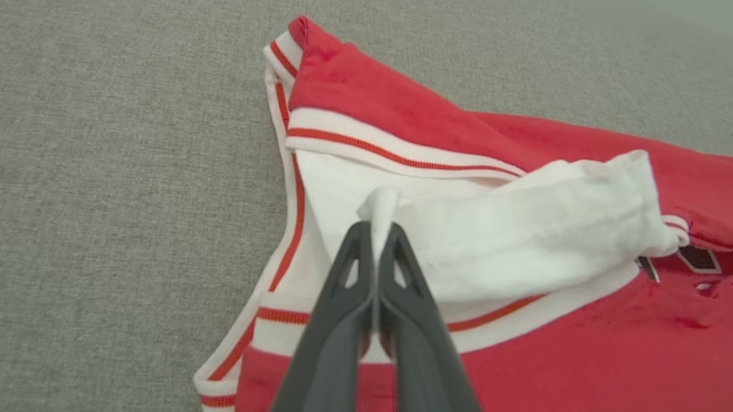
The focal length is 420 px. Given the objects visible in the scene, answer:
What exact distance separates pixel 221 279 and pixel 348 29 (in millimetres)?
171

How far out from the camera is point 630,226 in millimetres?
142

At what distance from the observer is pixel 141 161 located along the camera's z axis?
16.8 cm

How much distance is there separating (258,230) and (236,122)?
0.06 metres

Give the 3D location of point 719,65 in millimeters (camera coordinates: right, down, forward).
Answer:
(332, -132, 379)

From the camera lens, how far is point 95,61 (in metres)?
0.19

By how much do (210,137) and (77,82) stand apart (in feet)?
0.22

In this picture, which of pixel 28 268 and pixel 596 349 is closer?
pixel 28 268

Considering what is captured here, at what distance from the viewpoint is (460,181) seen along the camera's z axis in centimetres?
17.4

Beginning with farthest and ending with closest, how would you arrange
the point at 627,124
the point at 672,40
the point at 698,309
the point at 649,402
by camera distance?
the point at 672,40, the point at 627,124, the point at 698,309, the point at 649,402

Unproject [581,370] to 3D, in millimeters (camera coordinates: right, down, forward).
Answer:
(88, 68, 167)

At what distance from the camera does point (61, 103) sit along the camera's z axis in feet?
0.57

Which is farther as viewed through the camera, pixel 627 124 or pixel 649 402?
pixel 627 124

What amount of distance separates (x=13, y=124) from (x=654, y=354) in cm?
29.1

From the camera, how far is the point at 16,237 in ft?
0.46

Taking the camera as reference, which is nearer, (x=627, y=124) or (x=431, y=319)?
(x=431, y=319)

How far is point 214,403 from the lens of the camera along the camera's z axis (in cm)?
13.0

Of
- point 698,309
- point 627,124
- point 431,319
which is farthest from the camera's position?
point 627,124

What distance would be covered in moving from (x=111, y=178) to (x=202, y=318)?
6.8 cm

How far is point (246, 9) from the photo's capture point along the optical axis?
9.32 inches

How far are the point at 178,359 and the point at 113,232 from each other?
54 mm

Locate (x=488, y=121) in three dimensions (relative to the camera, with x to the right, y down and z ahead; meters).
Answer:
(0.064, -0.044, 0.217)

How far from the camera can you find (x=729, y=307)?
0.20 m
